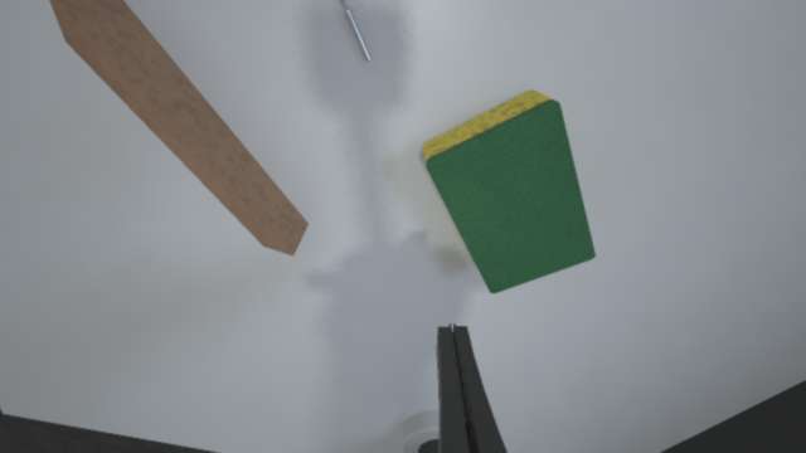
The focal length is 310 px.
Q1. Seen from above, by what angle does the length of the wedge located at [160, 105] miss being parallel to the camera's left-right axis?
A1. 62 deg

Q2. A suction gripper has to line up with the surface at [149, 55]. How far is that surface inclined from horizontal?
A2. 90 deg

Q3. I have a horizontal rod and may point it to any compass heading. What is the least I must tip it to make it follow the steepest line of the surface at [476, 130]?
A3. 89 deg

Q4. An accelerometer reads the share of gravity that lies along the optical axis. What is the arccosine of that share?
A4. 33 deg

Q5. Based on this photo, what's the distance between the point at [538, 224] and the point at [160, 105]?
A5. 193 mm

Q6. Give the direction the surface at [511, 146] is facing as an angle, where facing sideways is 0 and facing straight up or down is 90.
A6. 90 deg

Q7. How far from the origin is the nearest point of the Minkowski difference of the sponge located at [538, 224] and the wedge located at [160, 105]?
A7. 91 mm

